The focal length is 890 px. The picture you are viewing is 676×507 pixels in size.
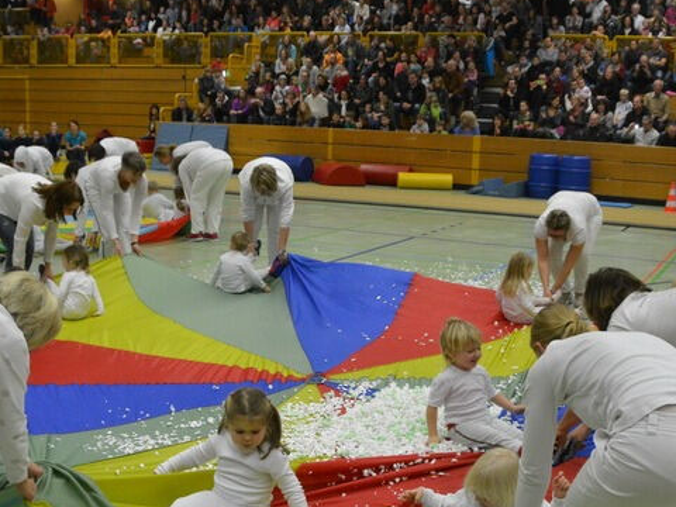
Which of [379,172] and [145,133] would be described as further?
[145,133]

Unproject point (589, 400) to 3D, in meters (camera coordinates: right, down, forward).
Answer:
(0.79, 0.47, 2.82)

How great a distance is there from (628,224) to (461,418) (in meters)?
10.4

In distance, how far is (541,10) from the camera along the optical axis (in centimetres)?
2167

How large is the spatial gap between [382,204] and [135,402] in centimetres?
1097

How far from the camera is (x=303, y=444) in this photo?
493 cm

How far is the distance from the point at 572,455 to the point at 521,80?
1518cm

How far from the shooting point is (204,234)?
11861mm

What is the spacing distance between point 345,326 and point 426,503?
320 centimetres

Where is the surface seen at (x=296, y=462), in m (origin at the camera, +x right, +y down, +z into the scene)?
(-0.22, 1.09, 4.59)

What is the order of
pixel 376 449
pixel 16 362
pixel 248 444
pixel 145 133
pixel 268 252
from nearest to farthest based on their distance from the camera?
pixel 16 362
pixel 248 444
pixel 376 449
pixel 268 252
pixel 145 133

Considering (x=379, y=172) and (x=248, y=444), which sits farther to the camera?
(x=379, y=172)

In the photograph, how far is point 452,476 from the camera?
4445 millimetres

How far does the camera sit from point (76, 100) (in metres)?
24.6

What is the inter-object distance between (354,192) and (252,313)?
34.1 feet

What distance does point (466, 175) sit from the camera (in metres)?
18.6

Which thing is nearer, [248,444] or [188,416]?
[248,444]

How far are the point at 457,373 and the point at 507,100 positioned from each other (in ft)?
48.9

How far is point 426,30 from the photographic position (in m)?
21.3

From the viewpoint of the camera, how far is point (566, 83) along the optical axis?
1854 cm

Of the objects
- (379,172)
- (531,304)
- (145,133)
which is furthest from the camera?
(145,133)

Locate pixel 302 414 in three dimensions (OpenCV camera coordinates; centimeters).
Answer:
(-22, 98, 536)

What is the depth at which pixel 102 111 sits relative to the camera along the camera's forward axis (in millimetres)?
24225
